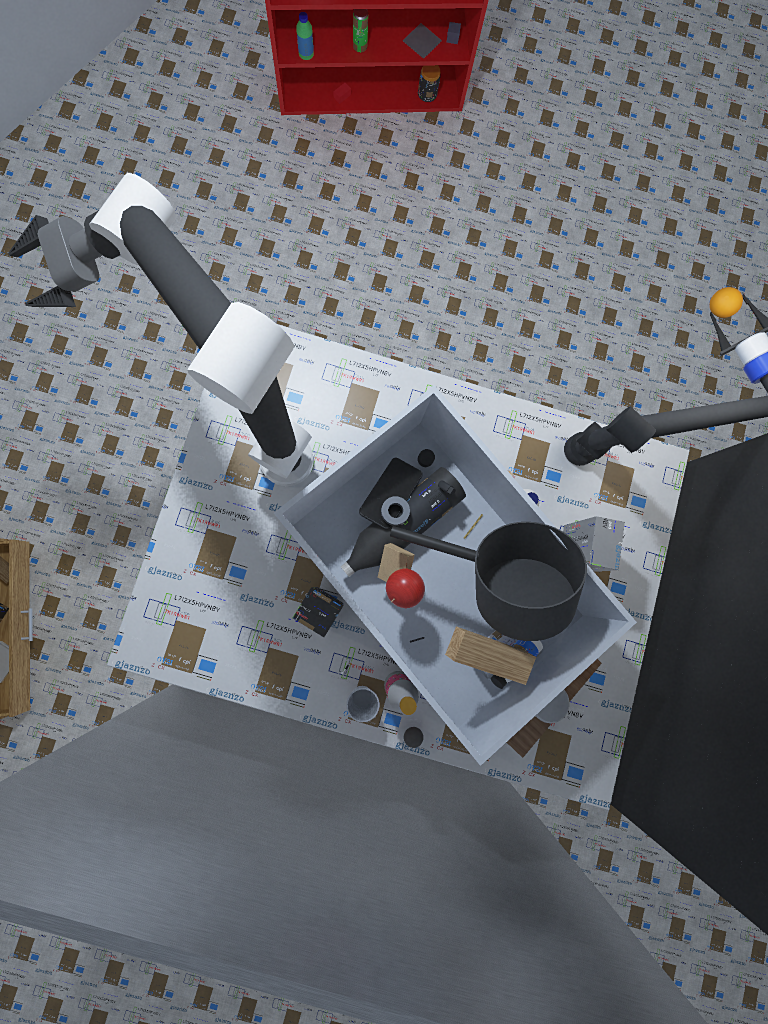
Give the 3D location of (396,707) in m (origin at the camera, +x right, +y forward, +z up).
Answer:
(0.024, 1.123, -0.377)

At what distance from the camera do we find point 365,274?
7.519 feet

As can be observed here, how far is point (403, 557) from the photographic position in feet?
3.903

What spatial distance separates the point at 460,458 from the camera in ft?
4.216

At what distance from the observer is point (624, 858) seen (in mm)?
2077

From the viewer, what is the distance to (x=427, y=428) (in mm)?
1337

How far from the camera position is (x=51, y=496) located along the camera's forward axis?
6.927ft

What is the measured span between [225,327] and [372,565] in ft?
2.215

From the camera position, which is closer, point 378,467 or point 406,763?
point 378,467

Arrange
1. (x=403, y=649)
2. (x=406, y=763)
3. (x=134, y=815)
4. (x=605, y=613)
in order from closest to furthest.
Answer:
1. (x=134, y=815)
2. (x=605, y=613)
3. (x=403, y=649)
4. (x=406, y=763)

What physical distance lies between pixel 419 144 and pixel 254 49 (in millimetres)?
782

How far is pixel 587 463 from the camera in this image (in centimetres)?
134.7

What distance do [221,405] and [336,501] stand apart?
345mm

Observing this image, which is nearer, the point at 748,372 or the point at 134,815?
the point at 134,815

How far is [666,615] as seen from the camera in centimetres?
138.8

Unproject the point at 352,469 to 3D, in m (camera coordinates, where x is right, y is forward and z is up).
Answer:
(-0.067, 1.234, 0.090)

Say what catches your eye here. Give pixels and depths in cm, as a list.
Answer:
- ball (413, 737): 123.1 cm
- bottle (401, 692): 111.2 cm

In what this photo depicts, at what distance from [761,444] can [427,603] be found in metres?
0.782
